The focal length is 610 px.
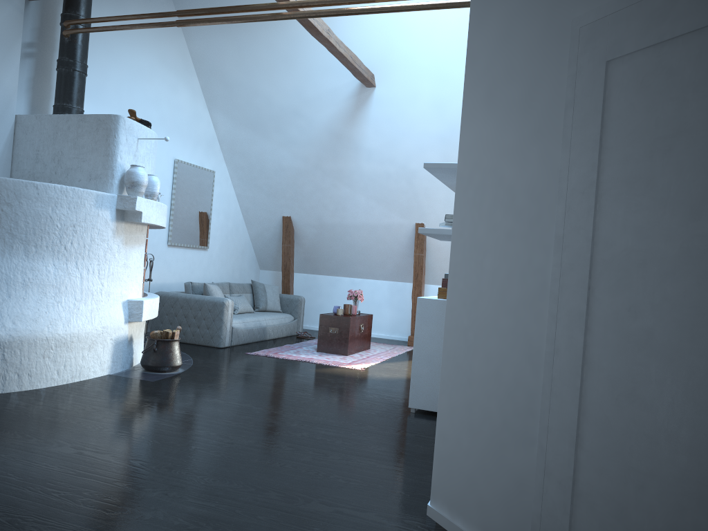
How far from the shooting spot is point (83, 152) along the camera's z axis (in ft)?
18.2

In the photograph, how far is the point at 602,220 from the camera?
2030mm

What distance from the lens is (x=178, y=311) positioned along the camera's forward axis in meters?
7.71

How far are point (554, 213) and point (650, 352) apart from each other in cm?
63

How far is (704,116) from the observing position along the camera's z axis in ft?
5.64

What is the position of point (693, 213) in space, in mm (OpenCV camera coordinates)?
(957, -145, 1727)

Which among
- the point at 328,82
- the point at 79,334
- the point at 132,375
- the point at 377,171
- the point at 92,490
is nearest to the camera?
the point at 92,490

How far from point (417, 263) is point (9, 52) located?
229 inches

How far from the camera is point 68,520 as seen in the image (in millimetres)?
2478

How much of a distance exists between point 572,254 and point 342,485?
5.71 feet

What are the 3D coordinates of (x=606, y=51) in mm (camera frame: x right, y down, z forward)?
(849, -719, 2061)

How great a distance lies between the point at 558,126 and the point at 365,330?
627 centimetres

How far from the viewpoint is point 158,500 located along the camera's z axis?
2745mm

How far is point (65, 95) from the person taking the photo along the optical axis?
6060 millimetres

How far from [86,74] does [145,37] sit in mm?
1758

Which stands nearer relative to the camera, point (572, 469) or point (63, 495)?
point (572, 469)

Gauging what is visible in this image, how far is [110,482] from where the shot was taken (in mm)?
2918

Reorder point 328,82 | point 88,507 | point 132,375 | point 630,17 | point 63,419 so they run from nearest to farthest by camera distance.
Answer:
point 630,17, point 88,507, point 63,419, point 132,375, point 328,82

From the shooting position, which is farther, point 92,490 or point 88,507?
point 92,490

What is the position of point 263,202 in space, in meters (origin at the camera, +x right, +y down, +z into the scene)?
(-1.46, -1.01, 9.90)

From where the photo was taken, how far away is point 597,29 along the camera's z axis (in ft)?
6.91

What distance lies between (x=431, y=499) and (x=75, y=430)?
7.26 ft

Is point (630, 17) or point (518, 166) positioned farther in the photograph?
point (518, 166)
